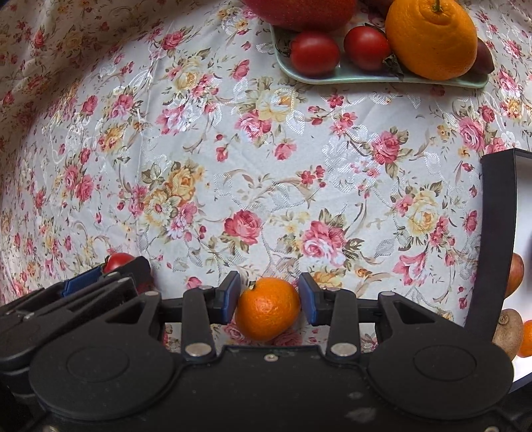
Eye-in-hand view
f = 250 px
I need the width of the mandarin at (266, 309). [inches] 1.4 in
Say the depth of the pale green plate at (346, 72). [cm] 14.2 cm
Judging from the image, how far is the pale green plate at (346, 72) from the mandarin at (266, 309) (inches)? 6.1 in
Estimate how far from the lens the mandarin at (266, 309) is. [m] 0.115 m
